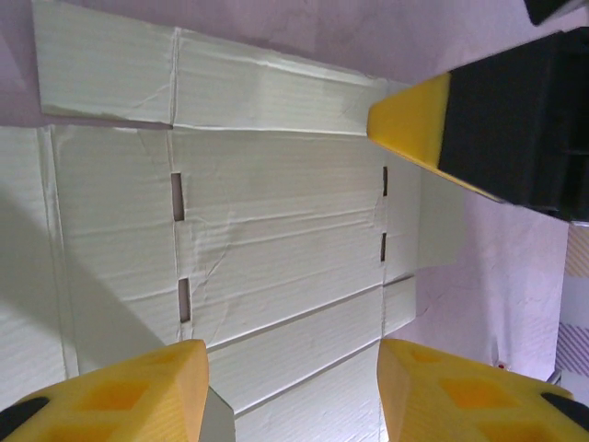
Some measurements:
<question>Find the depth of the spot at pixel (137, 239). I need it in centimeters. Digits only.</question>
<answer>14.3</answer>
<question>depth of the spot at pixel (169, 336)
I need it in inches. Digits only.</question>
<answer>6.2</answer>
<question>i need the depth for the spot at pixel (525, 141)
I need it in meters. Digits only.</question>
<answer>0.127</answer>
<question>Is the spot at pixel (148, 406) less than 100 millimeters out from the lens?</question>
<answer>yes</answer>
